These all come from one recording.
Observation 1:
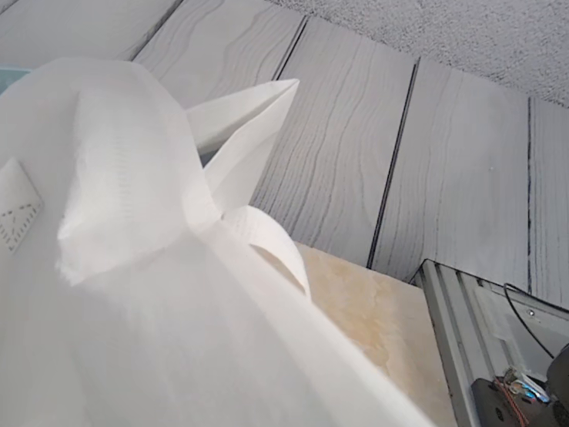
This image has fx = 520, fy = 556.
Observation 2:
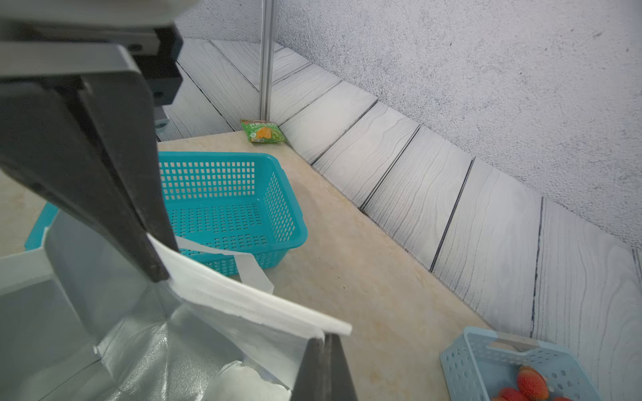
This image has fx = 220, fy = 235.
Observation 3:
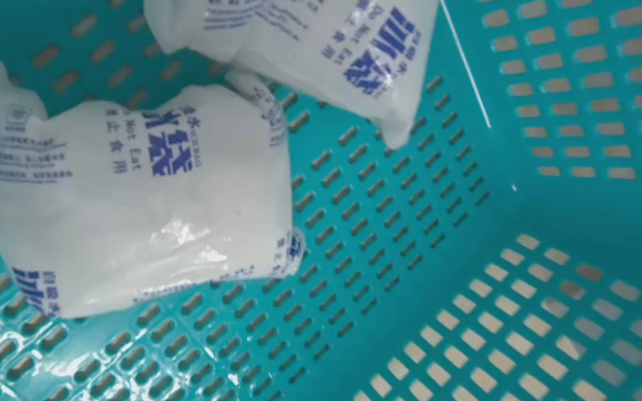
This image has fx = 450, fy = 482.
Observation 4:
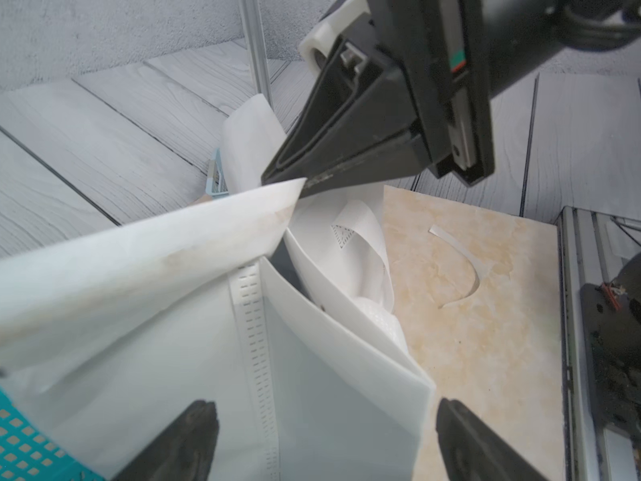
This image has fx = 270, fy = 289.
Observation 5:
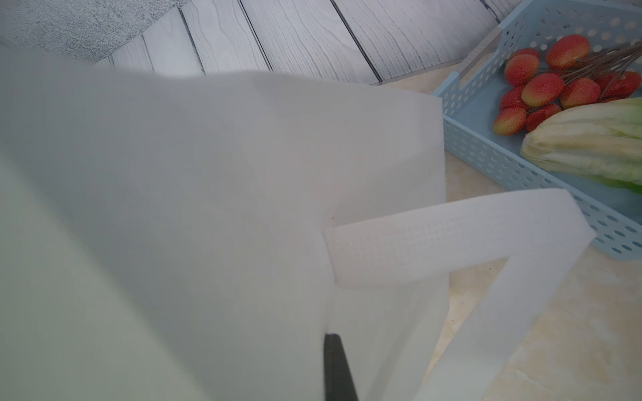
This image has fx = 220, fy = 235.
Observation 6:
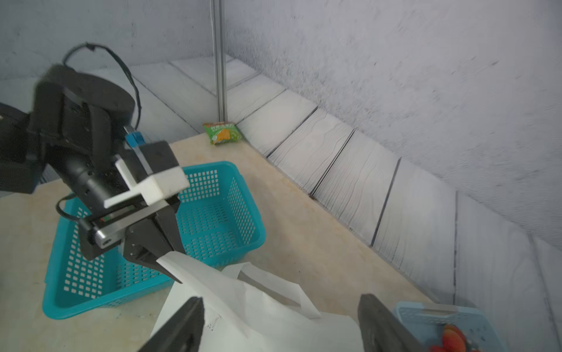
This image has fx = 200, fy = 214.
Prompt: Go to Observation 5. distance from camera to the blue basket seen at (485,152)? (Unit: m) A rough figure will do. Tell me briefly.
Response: The depth is 0.29 metres.

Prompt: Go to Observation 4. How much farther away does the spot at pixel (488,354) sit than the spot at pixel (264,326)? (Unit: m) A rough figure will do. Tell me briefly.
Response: 0.21 metres farther.

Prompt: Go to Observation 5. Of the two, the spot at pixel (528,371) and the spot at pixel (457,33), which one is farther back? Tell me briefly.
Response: The spot at pixel (457,33) is more distant.

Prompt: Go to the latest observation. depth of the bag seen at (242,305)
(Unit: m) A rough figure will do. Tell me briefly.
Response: I'd say 0.21 metres.

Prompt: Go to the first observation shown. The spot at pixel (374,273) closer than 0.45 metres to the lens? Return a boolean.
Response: false

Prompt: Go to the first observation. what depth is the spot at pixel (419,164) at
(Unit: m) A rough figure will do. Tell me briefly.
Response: 0.71 metres, roughly.

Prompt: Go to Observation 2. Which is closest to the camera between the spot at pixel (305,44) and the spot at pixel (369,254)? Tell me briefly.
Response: The spot at pixel (369,254) is closer.

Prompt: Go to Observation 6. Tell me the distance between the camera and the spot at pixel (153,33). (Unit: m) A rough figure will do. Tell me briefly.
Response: Maybe 0.60 metres.

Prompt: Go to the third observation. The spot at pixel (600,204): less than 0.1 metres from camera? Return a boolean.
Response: false

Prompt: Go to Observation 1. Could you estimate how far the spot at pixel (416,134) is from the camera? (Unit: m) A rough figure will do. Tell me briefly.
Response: 0.70 metres, roughly.

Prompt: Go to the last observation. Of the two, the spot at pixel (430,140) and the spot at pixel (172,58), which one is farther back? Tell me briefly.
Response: Farther: the spot at pixel (172,58)

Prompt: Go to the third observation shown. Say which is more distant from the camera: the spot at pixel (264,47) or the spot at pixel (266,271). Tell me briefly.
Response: The spot at pixel (266,271).

